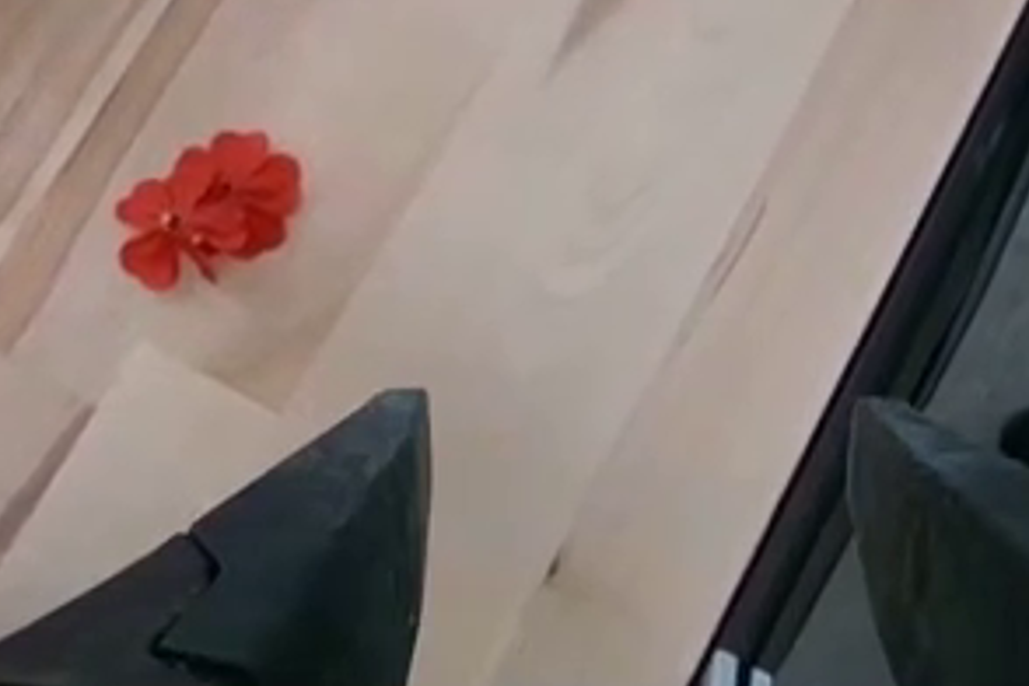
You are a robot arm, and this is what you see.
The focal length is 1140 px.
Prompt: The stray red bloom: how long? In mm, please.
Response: 54

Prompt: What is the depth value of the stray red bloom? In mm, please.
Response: 314

